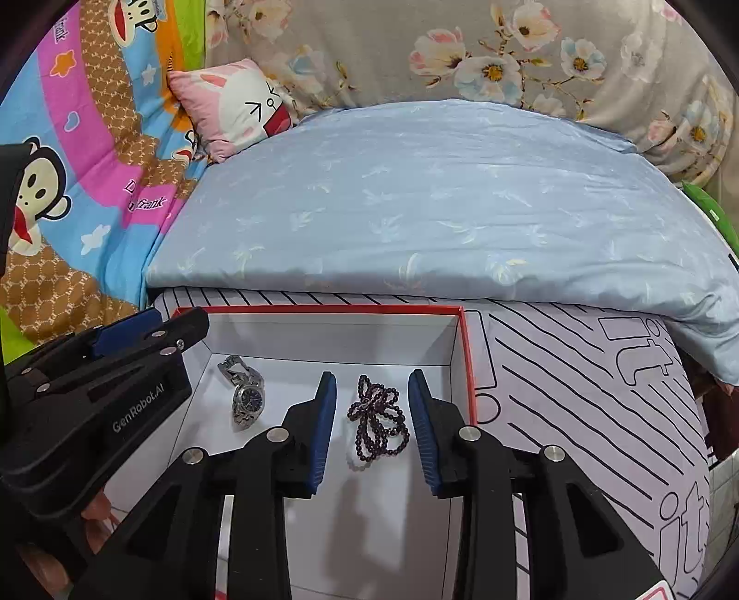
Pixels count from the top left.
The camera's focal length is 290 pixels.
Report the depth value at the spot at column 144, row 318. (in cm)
13.7 cm

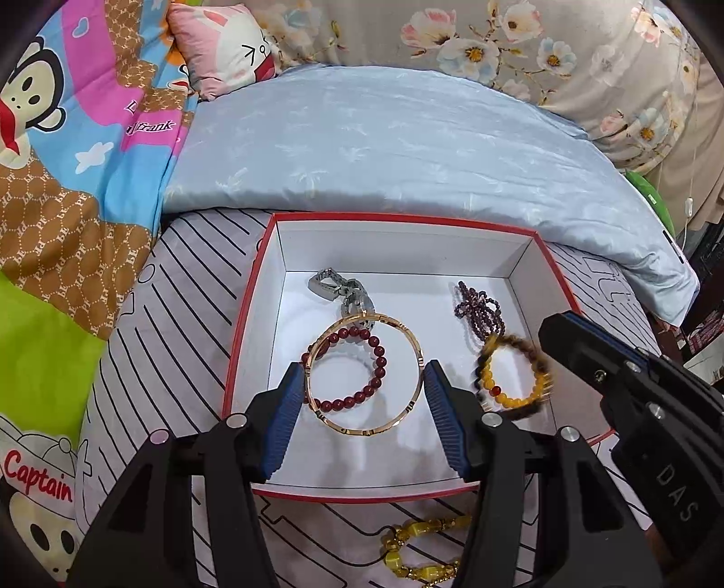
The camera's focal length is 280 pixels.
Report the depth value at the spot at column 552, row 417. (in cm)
17.1 cm

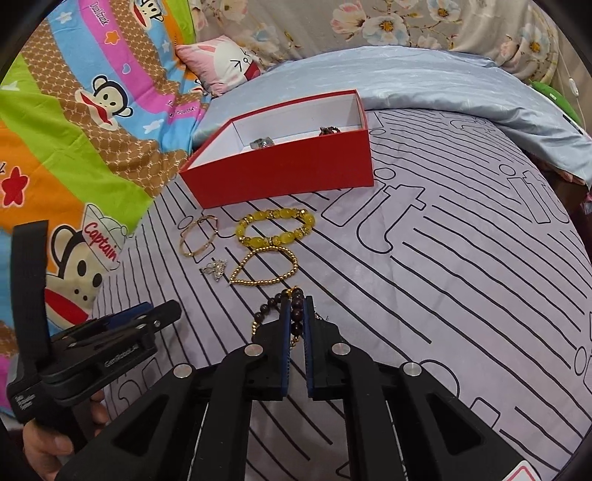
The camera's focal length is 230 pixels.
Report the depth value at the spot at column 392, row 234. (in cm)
18.8 cm

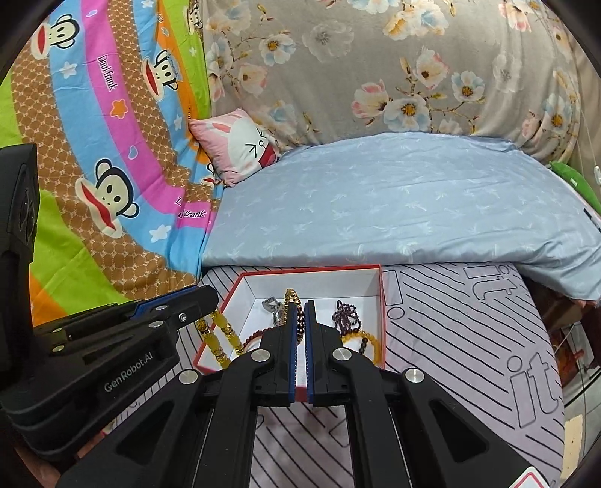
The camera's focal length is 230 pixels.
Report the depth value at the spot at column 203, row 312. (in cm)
13.4 cm

